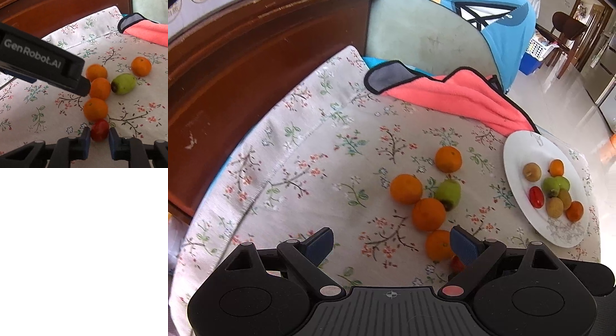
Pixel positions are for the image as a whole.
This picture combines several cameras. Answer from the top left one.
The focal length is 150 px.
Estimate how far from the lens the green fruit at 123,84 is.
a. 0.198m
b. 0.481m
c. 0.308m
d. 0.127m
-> a. 0.198m
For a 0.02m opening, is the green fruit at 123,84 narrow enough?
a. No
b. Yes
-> a. No
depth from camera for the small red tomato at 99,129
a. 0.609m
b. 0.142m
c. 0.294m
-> b. 0.142m
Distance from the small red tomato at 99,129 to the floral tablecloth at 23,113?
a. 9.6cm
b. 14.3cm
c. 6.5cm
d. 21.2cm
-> b. 14.3cm
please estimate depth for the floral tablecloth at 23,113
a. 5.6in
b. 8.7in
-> b. 8.7in
